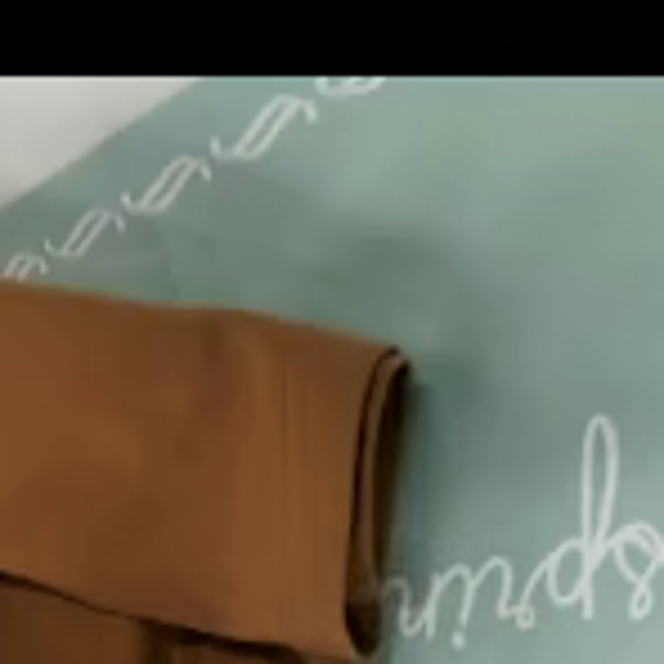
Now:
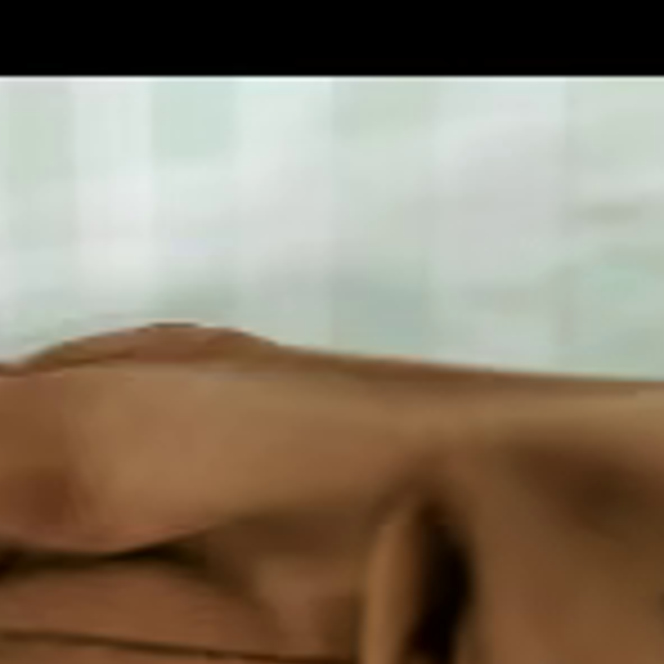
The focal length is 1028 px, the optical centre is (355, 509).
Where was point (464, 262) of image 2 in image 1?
out of view
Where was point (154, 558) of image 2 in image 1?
out of view
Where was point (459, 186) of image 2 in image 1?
out of view
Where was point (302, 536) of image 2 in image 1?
out of view
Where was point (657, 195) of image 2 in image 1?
out of view
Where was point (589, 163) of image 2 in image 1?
out of view
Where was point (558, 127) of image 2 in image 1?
out of view
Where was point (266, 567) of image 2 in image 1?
out of view
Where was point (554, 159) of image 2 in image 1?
out of view
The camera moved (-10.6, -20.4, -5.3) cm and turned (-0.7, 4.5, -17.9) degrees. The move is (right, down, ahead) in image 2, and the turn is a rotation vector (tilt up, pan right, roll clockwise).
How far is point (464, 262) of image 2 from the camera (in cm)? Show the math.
In image 1: out of view, so can't triangulate
Depth ≈ 31.7 cm
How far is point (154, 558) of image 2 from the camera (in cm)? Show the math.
In image 1: out of view, so can't triangulate
Depth ≈ 34.6 cm
